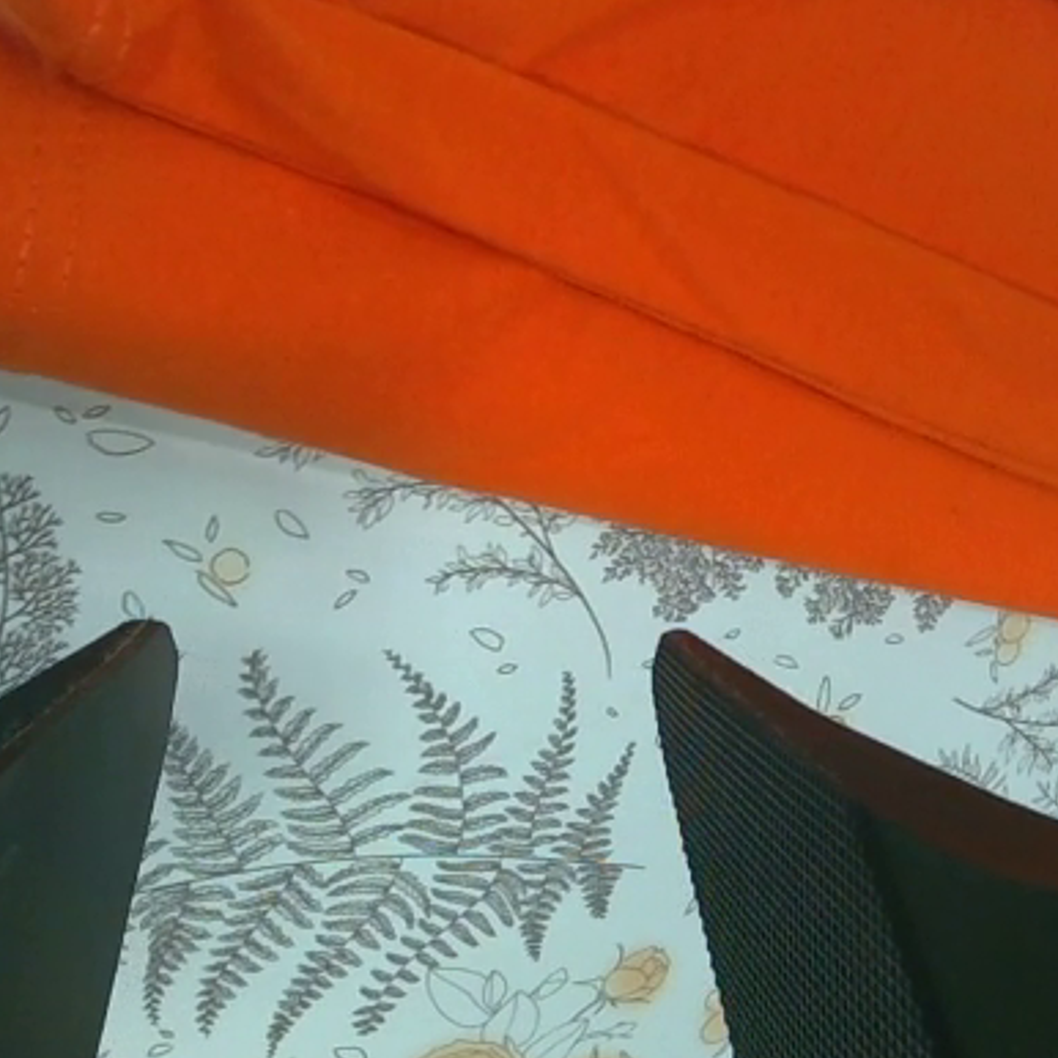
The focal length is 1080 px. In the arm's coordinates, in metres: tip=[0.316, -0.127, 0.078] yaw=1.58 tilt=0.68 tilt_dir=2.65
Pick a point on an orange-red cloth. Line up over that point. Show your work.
Orange-red cloth: at (815, 209)
Spot straight below the gripper: (287, 524)
Gap right in the picture ≈ 0.106 m
Gap up in the picture ≈ 0.059 m
Picture right, in the arm's axes = (cos(yaw), sin(yaw)) = (cos(1.58), sin(1.58)) = (-0.009, 1.000)
Picture up, in the arm's axes = (-sin(yaw), cos(yaw)) = (-1.000, -0.009)
Move = gap right × picture right + gap up × picture up = 0.106 × (-0.009, 1.000) + 0.059 × (-1.000, -0.009) = (-0.060, 0.105) m
Goal = tip + move = (0.316, -0.127) + (-0.060, 0.105) = (0.256, -0.022) m
Length of the move = √((-0.060)² + 0.105²) = 0.121 m
Already lined up (within 0.02 m)? 0.121 ≥ 0.02, so no
